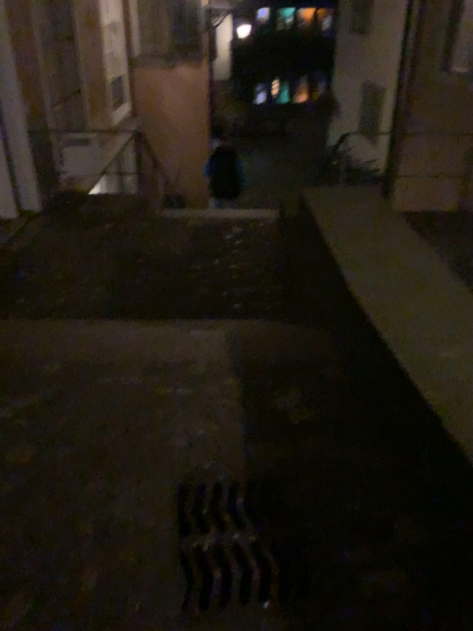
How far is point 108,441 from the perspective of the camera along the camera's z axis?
192 centimetres

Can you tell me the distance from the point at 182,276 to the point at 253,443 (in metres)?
2.82

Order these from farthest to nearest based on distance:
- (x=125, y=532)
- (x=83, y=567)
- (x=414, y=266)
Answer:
(x=414, y=266)
(x=125, y=532)
(x=83, y=567)

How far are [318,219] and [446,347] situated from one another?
1.28 metres

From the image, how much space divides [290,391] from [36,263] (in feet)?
11.2

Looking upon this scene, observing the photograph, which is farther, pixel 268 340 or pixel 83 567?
pixel 268 340

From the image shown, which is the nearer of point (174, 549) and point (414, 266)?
point (174, 549)

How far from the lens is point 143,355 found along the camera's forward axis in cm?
242

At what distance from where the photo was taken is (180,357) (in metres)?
2.41

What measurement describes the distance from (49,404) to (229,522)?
890mm

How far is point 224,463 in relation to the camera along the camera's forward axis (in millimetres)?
1870

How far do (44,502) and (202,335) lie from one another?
1114mm

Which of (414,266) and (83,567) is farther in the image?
(414,266)

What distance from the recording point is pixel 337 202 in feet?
10.5

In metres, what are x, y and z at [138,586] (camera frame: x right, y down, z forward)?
(-0.27, 0.77, 1.45)

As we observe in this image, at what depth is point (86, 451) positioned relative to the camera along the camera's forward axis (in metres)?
1.88

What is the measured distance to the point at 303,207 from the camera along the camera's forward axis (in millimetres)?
3146

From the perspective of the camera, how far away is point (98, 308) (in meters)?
4.07

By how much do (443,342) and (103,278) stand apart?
129 inches

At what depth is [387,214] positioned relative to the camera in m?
3.07

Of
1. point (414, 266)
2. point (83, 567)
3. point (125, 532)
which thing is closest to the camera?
point (83, 567)

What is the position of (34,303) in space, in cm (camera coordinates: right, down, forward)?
(-156, -4, 408)

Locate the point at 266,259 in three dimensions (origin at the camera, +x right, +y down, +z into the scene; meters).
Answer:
(0.29, -0.47, 4.91)
